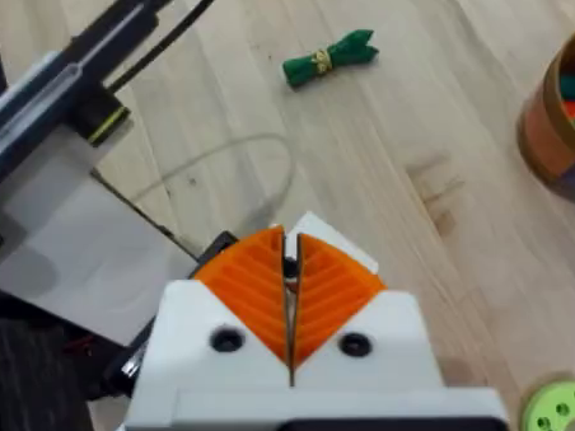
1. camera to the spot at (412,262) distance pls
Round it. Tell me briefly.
The spot at (412,262) sits 0.43 m from the camera.
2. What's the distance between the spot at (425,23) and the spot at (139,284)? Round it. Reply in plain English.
Straight-line distance, the spot at (425,23) to the spot at (139,284): 0.43 m.
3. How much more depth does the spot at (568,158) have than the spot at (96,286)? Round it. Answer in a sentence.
Compared with the spot at (96,286), the spot at (568,158) is farther from the lens by 0.18 m.
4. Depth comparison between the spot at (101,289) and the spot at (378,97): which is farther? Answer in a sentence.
Of the spot at (101,289) and the spot at (378,97), the one with the larger depth is the spot at (378,97).
